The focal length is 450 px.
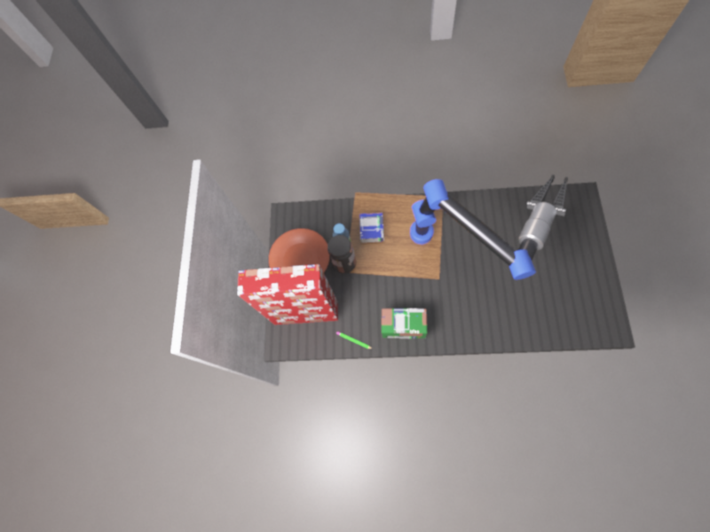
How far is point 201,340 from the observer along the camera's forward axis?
1.201 m

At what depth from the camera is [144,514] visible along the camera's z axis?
72.07 inches

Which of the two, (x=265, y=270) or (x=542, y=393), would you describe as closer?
(x=265, y=270)

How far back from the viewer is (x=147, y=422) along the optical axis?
76.98 inches

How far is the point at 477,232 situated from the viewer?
1124 millimetres

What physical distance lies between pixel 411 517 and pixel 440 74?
2.164m

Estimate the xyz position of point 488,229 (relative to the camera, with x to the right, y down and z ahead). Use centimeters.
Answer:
(33.5, -9.3, 112.1)

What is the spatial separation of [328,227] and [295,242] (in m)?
0.118

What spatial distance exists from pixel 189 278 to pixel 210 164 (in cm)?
140.7

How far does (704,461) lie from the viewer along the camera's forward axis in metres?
1.709

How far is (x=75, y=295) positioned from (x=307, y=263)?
1.474m

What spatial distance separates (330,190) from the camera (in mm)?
2262

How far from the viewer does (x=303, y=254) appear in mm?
1401

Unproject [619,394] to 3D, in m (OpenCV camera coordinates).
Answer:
(1.078, 0.522, 1.817)

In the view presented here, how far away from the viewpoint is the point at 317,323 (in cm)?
132.7

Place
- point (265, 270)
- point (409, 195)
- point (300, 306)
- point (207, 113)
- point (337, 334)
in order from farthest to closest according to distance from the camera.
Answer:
point (207, 113) → point (409, 195) → point (337, 334) → point (300, 306) → point (265, 270)

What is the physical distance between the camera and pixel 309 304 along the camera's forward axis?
3.742 feet

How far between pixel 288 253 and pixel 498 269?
2.108 feet

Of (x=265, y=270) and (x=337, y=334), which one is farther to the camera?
(x=337, y=334)

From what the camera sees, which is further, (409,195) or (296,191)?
(296,191)

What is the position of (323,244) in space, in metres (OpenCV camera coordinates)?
(-0.098, -0.068, 1.391)

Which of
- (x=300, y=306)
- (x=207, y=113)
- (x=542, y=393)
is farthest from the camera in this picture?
(x=207, y=113)

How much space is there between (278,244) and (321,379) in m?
0.789
